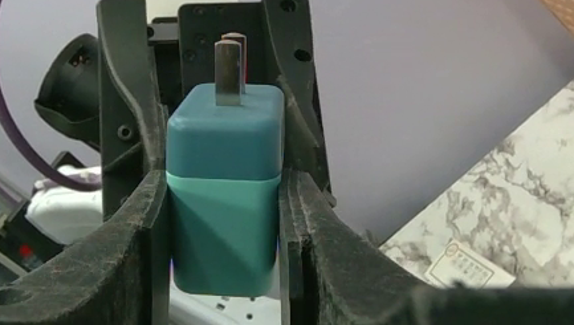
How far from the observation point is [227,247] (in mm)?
133

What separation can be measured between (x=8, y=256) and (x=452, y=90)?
7.813 ft

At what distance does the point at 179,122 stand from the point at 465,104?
713 millimetres

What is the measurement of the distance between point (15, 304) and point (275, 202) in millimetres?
70

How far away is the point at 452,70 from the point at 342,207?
0.247 meters

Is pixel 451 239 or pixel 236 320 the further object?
pixel 451 239

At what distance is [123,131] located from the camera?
0.230m

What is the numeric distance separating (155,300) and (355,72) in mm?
684

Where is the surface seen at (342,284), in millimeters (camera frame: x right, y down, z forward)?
(7, 16, 76)

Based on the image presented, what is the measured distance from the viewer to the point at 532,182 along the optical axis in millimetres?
673

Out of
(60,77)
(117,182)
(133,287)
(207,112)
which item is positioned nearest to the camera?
(133,287)

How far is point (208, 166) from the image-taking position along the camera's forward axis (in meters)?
0.128

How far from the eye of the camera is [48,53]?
2.395 ft

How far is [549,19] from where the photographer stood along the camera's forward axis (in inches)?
29.20

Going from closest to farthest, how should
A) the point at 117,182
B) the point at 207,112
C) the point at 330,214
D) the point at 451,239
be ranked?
the point at 330,214 → the point at 207,112 → the point at 117,182 → the point at 451,239

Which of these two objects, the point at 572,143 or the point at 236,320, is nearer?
the point at 236,320

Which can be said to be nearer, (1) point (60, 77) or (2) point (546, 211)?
(1) point (60, 77)

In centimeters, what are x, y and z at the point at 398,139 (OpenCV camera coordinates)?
(15.3, -3.3, 80.7)

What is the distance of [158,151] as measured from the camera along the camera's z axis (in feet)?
0.611

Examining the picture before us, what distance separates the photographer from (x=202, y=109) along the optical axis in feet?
0.437

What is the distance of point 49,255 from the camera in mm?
565

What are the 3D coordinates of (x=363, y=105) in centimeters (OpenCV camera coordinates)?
(10.3, -7.9, 78.4)

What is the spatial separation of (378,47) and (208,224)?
65.5 centimetres
